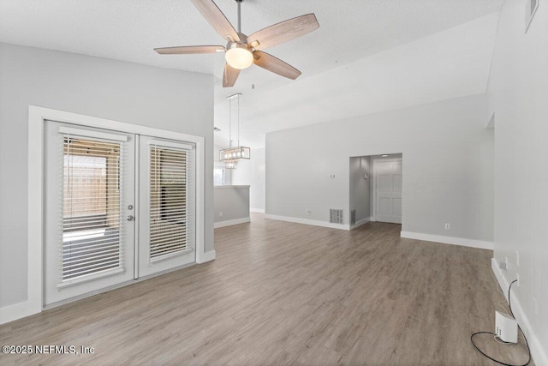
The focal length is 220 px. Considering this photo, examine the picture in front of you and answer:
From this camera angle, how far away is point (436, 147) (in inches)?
195

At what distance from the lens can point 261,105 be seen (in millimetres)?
6359

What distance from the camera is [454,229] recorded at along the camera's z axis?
470 cm

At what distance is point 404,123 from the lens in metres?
5.36

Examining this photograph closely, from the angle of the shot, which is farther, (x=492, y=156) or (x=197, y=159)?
(x=492, y=156)

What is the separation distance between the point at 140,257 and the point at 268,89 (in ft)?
14.0

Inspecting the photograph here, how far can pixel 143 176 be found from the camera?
3055 mm

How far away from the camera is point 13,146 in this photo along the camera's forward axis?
6.98 ft

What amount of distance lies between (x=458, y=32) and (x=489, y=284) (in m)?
3.46

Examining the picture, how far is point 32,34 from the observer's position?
6.79 feet

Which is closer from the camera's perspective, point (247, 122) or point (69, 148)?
point (69, 148)

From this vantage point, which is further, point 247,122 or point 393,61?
point 247,122

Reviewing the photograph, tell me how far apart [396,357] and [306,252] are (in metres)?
2.59

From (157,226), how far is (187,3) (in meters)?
2.73

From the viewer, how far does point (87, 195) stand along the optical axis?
8.48ft

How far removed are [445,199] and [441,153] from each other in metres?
1.01

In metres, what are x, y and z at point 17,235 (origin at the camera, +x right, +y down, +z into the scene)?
(-2.52, 0.51, 2.16)

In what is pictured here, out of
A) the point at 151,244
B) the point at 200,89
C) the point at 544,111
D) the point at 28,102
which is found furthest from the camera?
the point at 200,89

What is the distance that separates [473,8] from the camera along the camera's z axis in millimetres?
2486

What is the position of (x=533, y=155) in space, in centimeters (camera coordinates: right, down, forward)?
(199, -21, 168)

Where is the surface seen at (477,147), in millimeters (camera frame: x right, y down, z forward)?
(4163, -736, 4500)

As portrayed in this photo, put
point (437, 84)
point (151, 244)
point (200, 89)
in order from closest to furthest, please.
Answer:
point (151, 244) < point (200, 89) < point (437, 84)

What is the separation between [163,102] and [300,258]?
337cm
